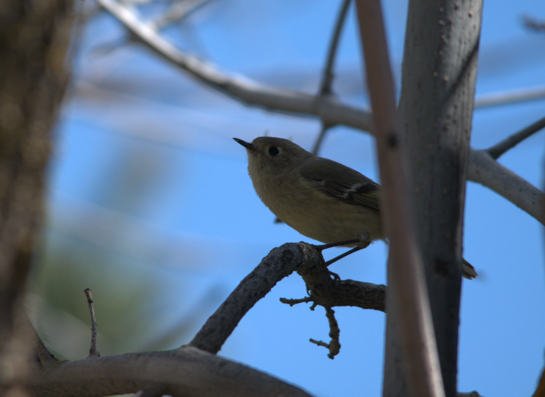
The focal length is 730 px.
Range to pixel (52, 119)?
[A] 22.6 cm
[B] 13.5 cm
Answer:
[B] 13.5 cm
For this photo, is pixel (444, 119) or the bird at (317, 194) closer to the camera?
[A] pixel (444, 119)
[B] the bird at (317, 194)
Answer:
[A] pixel (444, 119)
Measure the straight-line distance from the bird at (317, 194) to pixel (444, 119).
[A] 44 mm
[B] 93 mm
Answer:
[B] 93 mm
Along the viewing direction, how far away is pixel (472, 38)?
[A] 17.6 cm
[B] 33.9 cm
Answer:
[A] 17.6 cm
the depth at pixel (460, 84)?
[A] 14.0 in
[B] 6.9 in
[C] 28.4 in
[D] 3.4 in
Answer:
[B] 6.9 in
